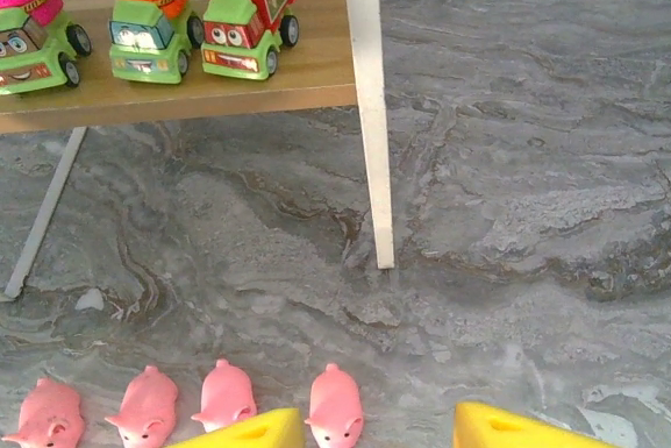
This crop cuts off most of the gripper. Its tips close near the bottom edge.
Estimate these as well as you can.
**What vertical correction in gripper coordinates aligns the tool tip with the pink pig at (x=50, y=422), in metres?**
down by 0.130 m

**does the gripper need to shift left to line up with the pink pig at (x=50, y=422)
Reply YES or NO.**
YES

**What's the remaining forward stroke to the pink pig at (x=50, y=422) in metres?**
0.128 m

